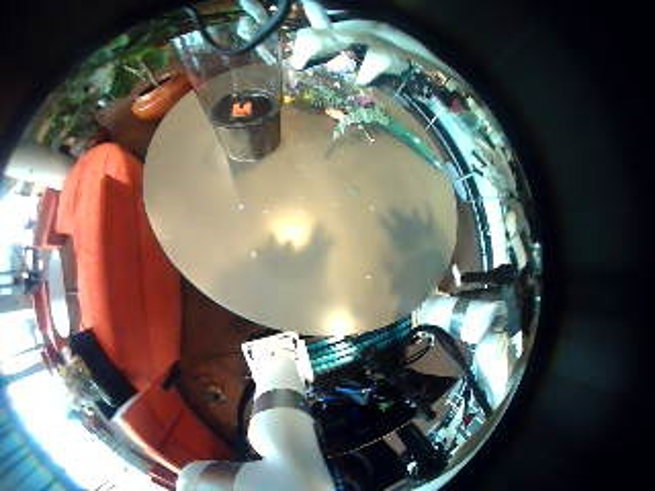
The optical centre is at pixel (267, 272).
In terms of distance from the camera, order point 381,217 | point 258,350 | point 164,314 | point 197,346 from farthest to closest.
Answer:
point 197,346, point 164,314, point 258,350, point 381,217

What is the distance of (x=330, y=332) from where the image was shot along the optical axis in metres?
0.253

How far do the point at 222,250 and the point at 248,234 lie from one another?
54mm

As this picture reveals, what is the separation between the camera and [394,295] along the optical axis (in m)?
0.244

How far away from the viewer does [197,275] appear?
0.260 metres

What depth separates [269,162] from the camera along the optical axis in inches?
9.72

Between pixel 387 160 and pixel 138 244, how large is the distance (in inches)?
38.57

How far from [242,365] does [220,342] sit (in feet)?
0.743

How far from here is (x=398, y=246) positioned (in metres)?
0.242

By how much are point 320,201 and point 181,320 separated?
1094 mm

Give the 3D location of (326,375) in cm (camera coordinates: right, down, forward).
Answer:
(15.1, 26.4, 32.8)

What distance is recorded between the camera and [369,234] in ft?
0.801

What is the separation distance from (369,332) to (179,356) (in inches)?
47.50

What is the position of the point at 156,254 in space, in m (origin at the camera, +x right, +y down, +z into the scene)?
(-0.597, -0.095, 0.714)

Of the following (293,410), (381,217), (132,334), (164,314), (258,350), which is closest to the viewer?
(293,410)

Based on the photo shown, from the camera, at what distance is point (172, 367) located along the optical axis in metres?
0.985

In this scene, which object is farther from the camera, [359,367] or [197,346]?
[197,346]

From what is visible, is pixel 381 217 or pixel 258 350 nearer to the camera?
pixel 381 217

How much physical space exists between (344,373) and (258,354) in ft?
0.764

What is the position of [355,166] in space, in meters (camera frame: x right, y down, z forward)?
(0.177, -0.212, 0.241)

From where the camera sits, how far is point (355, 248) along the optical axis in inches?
9.69

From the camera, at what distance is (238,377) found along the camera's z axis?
0.964 metres

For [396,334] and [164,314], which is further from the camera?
[164,314]
